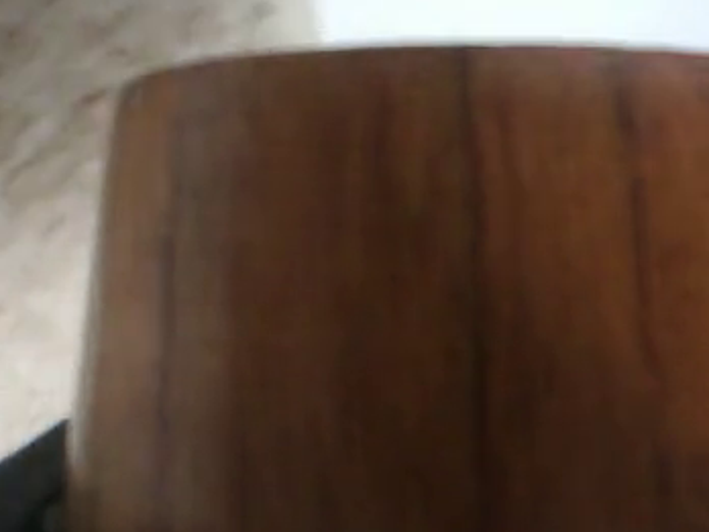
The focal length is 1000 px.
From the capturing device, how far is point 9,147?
17.2cm

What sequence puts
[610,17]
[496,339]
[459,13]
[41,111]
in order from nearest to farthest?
[496,339], [41,111], [459,13], [610,17]

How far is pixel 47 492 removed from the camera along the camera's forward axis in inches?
3.75

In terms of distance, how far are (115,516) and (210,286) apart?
0.065ft

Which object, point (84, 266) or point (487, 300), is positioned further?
point (84, 266)

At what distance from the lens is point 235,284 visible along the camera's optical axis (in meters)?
0.076

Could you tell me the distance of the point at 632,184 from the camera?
0.073 metres

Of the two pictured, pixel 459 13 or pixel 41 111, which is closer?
pixel 41 111

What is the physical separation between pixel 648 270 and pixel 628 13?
324 millimetres

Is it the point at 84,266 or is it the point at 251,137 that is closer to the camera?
the point at 251,137

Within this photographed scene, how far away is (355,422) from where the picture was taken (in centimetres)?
7.1

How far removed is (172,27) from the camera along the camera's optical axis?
18.6 cm

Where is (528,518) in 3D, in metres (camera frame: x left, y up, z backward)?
(-0.012, -0.017, -0.069)

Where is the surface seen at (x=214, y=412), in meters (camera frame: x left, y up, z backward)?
(0.010, -0.011, -0.075)

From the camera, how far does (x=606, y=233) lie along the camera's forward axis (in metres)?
0.072

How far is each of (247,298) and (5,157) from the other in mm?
111

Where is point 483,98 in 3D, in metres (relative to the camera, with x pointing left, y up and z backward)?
(-0.009, 0.012, -0.073)

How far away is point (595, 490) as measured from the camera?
69 millimetres

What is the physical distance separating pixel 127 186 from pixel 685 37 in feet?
1.227

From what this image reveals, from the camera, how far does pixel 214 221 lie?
0.254 feet

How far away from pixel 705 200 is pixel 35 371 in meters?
0.143

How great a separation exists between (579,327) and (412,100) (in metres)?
0.020

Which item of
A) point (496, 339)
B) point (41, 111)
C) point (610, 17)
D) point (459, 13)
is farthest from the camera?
point (610, 17)
